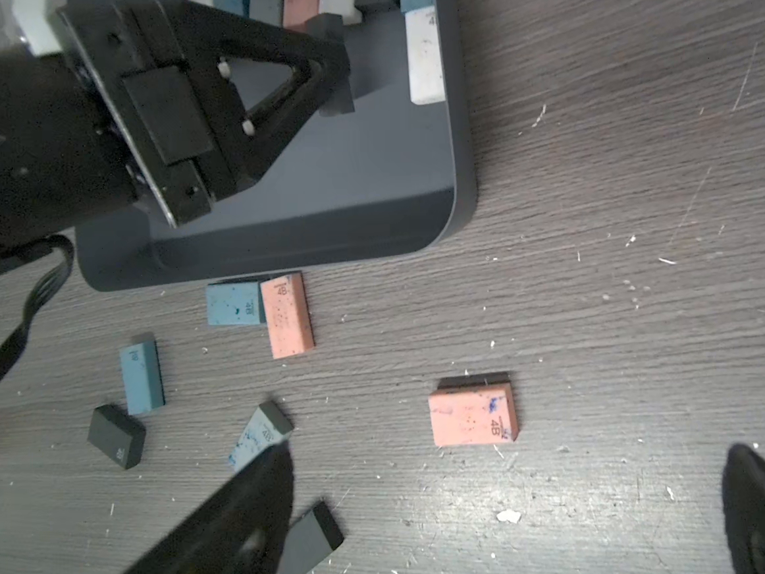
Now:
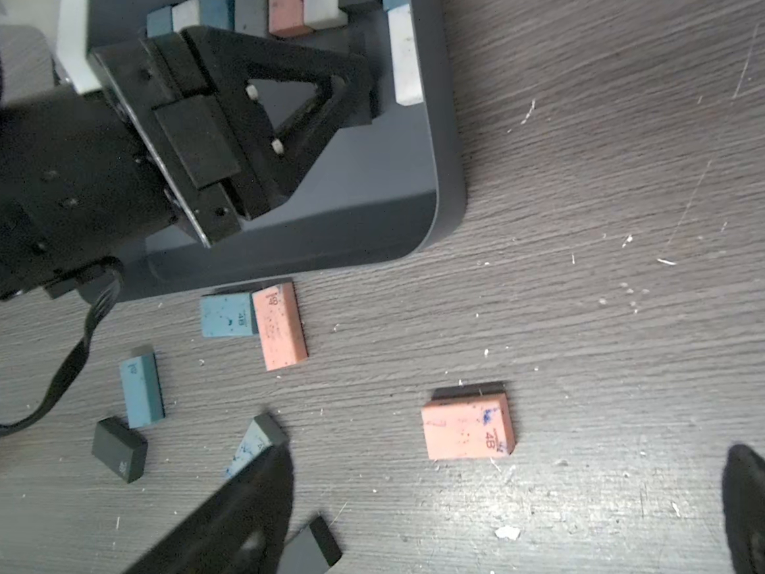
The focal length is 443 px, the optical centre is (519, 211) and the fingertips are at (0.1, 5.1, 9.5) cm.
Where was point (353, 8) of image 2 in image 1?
[368, 7]
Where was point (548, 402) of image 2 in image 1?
[551, 392]
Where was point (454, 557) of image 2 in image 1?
[456, 541]
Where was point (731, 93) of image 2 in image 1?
[730, 105]
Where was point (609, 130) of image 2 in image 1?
[615, 136]
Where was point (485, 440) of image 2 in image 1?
[490, 427]
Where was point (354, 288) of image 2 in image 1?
[363, 280]
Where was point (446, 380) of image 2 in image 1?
[452, 369]
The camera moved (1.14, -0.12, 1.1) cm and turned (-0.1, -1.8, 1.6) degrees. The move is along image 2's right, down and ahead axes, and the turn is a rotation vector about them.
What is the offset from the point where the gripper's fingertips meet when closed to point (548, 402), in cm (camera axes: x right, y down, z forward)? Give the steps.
In image 1: (551, 392)
Lens distortion: small
Corrected for the turn = (551, 392) rotated by (0.1, 1.8, -1.6) degrees = (570, 390)
Parallax in x = 570 - 548 = 22 px
Pixels from centre = 570 - 519 = 51 px
Depth = (focal length * move right - pixels from centre * move ahead) / parallax = (443 * 1.14 - 51 * 1.1) / 22 = (505.02 - 56.1) / 22 = 448.92 / 22 = 20.4 cm
Right of the camera ≈ 1.4 cm
Down from the camera ≈ 8.2 cm
From the fingertips = (right, down, depth) - fingertips = (1.4, 8.2, 20.4) - (0.1, 5.1, 9.5) = (1.3, 3.1, 10.9) cm
Would the fingertips close on that exact spot? no
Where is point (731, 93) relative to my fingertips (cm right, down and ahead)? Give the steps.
In image 1: (730, 105)
Lens distortion: small, but non-square pixels can throw off triangulation
Estimated depth ≈ 18.1 cm
Right of the camera ≈ 8.7 cm
Down from the camera ≈ -4.5 cm
From the fingertips = (right, down, depth) - fingertips = (8.7, -4.5, 18.1) - (0.1, 5.1, 9.5) = (8.6, -9.6, 8.6) cm
Would the fingertips close on that exact spot? no
